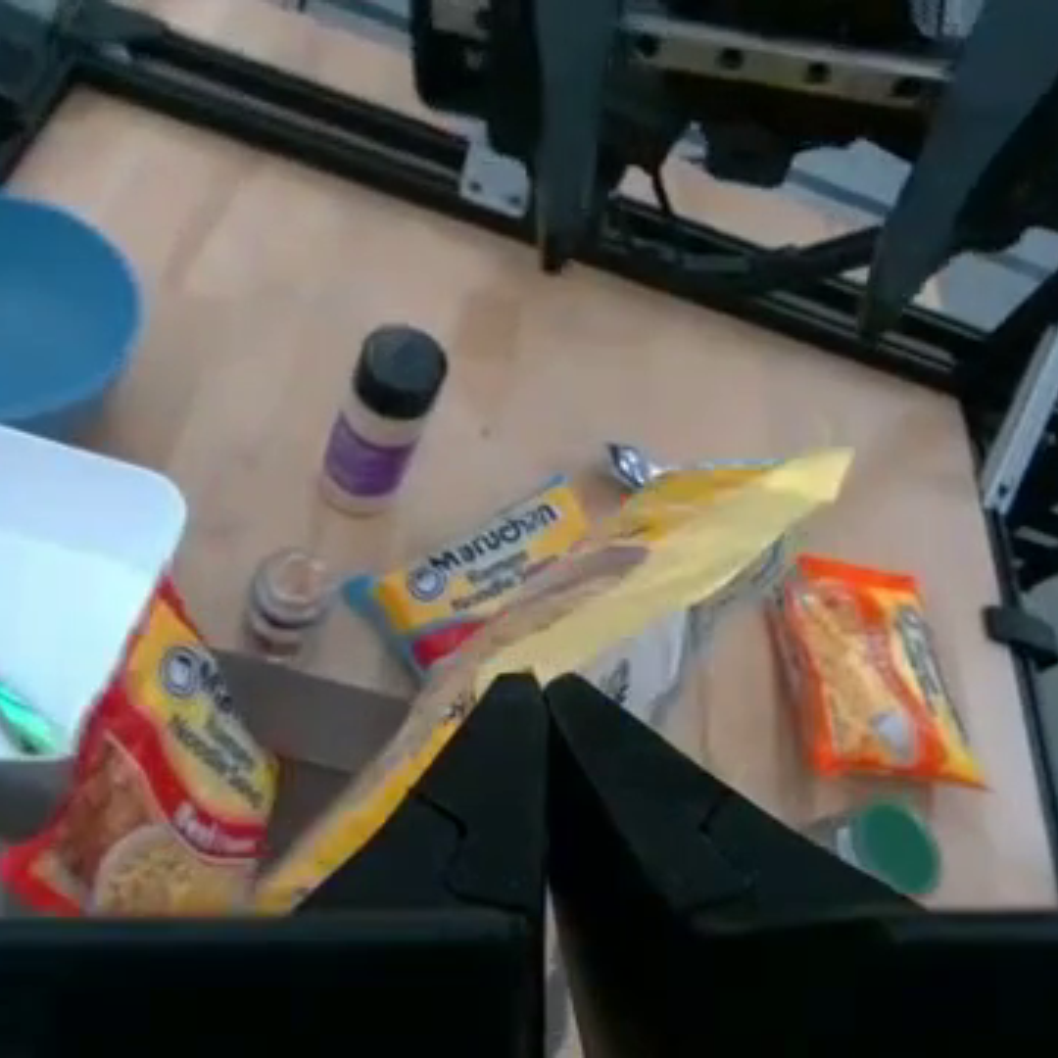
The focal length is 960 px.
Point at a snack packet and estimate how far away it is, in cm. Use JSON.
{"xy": [880, 721], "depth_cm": 52.5}
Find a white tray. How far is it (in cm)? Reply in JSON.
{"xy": [36, 527], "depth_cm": 46.9}
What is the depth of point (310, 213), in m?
0.662
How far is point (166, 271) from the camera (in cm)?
59.7
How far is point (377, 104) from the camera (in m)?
0.716
